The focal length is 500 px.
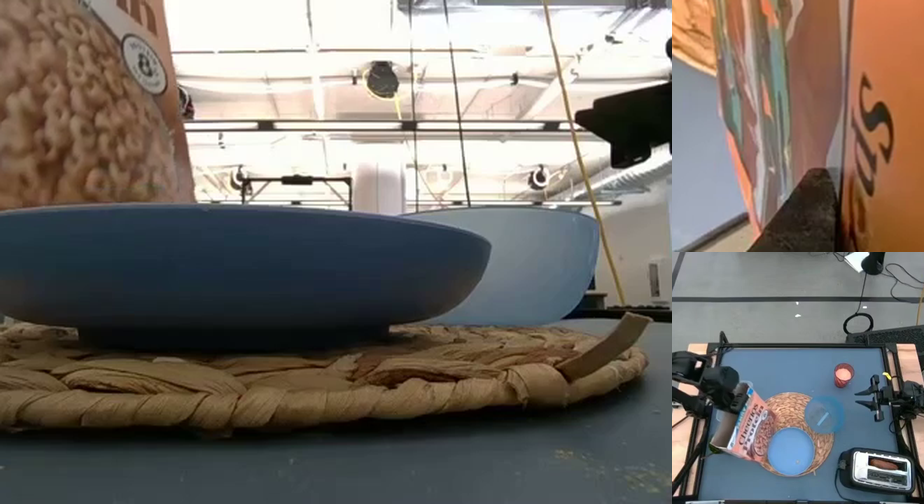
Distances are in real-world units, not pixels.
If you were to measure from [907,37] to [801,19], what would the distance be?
44 mm

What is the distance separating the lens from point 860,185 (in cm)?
8.3

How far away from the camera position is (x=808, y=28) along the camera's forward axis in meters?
0.103

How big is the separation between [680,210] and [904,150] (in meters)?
0.410

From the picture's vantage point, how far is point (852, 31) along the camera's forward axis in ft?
0.270

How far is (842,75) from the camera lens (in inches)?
3.53

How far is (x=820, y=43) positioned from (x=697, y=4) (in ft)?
0.909

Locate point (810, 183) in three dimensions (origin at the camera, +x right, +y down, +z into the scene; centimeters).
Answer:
(0.2, 1.0, 9.1)

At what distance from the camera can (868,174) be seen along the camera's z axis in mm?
80

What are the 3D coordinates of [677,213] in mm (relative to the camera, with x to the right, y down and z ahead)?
(-110, 79, 454)

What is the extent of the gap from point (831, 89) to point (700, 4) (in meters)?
0.282

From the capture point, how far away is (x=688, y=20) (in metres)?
0.357

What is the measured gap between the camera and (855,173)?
8.5cm

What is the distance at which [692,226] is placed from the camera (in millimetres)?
470

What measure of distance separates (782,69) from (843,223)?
0.161 feet

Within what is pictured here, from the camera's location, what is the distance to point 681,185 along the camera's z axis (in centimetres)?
44.1

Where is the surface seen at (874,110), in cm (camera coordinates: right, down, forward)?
(1.2, -0.2, 7.7)

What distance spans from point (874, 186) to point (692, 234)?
1.390 ft
